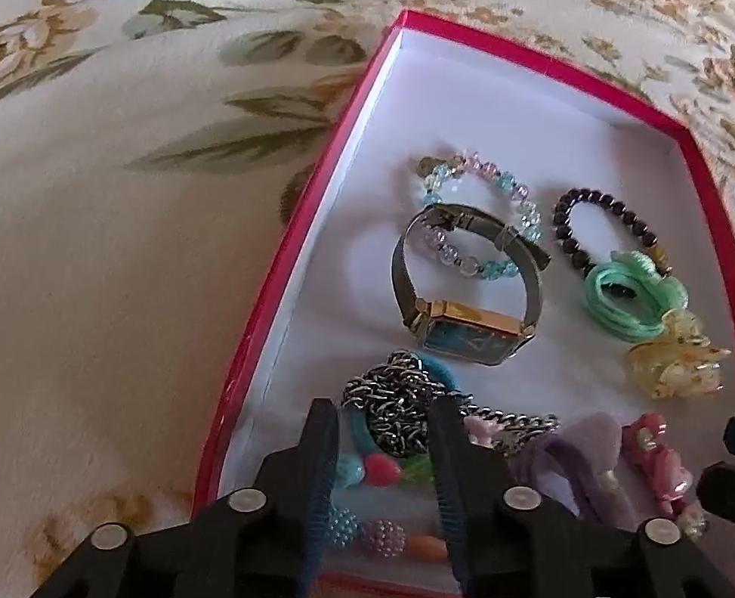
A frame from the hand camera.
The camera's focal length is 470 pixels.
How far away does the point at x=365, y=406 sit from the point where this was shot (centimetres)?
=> 14.0 centimetres
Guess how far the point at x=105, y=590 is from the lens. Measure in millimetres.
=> 54 millimetres
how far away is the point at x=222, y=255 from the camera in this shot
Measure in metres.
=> 0.168 metres
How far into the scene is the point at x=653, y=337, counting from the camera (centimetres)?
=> 17.0 centimetres
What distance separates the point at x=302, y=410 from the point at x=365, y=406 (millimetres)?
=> 20 millimetres
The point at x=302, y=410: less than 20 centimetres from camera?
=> Yes
